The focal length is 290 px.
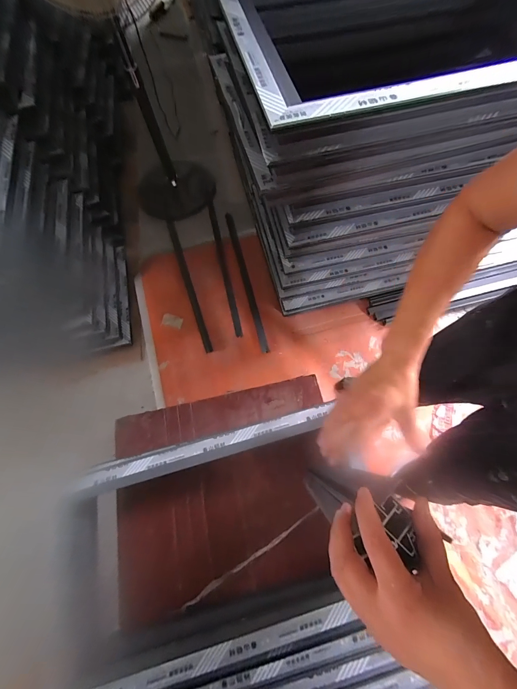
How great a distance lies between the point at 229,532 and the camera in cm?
101.4

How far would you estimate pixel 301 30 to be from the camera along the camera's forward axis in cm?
71.9

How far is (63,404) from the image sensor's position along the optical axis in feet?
4.15

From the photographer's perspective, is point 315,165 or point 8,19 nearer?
point 315,165

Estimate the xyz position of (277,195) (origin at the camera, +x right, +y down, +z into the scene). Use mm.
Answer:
(45, -348, 667)

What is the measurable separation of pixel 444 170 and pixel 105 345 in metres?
1.33

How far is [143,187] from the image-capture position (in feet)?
5.32

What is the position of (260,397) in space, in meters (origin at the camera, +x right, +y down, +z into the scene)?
(0.007, 0.193, 1.111)

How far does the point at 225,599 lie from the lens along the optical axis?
91.2cm

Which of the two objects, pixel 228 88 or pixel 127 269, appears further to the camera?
pixel 127 269

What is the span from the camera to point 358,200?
778 millimetres

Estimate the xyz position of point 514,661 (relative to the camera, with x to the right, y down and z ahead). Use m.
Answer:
(0.779, 0.956, 0.924)

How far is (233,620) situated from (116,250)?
151.9 centimetres

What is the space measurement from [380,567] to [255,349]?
104.7 cm

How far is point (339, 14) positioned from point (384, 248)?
63.9 cm

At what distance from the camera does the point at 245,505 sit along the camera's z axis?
1.04 m

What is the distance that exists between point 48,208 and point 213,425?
95.2 cm

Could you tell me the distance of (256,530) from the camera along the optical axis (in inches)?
39.78

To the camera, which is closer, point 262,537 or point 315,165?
point 315,165

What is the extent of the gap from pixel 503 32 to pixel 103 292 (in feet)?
5.35

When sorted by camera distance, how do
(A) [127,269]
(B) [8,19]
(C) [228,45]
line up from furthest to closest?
(A) [127,269] > (B) [8,19] > (C) [228,45]

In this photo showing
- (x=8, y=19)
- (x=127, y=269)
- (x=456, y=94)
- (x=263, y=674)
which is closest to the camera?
(x=456, y=94)

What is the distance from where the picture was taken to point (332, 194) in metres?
0.73
